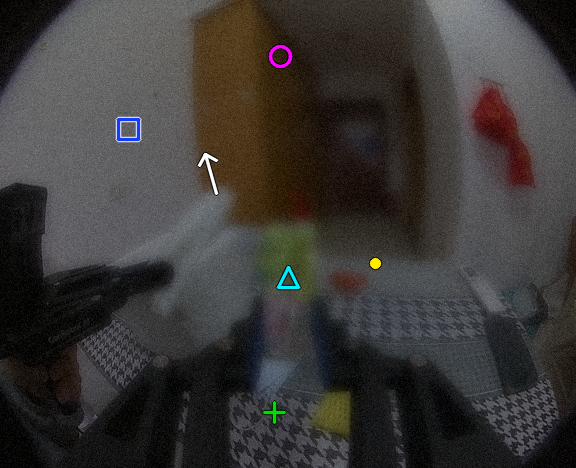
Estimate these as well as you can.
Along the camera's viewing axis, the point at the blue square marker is 93.5 cm out.
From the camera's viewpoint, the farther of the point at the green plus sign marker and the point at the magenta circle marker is the point at the magenta circle marker.
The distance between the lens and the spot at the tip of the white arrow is 155.3 cm.
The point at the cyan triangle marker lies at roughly 11.1 cm from the camera.
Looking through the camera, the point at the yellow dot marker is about 53.7 cm away.
